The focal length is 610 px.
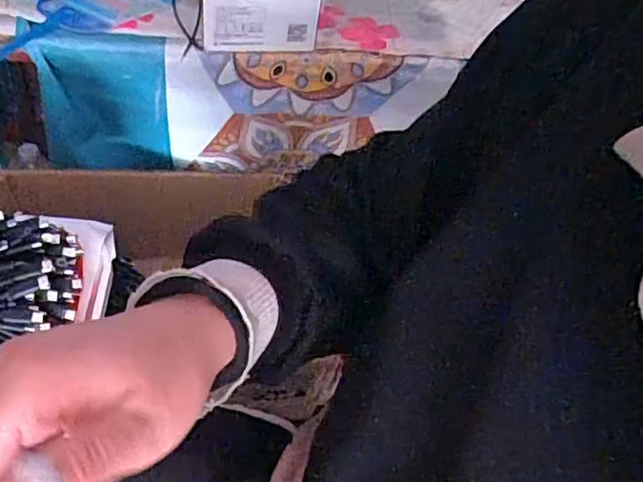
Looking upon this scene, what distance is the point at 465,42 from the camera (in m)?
0.74

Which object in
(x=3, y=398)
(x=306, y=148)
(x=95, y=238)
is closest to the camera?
(x=3, y=398)

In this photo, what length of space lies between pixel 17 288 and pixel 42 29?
39.1 cm

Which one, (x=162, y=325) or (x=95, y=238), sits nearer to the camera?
(x=162, y=325)

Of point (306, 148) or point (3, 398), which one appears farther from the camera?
point (306, 148)

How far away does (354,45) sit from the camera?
713 millimetres

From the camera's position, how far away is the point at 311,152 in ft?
2.67

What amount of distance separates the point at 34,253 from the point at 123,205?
0.42 m

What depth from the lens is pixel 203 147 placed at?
30.42 inches

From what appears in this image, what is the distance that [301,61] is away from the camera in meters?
0.69

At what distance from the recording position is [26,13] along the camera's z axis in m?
0.65

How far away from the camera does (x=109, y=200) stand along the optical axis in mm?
805

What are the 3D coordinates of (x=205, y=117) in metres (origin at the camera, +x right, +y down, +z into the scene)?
(-0.144, -0.148, 0.732)

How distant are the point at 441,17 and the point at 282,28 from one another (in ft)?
0.68

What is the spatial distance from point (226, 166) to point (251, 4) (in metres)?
0.23

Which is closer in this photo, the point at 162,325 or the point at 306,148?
the point at 162,325

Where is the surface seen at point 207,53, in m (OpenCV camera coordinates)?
(-0.130, -0.205, 0.671)

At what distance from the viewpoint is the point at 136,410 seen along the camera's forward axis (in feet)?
0.68

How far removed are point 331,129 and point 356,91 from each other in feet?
0.20

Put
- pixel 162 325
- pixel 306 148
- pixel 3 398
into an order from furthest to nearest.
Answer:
1. pixel 306 148
2. pixel 162 325
3. pixel 3 398

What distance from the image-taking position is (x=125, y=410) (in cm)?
20.4

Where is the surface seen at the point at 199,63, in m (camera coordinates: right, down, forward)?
(-0.140, -0.197, 0.678)

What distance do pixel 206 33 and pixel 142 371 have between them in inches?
20.33
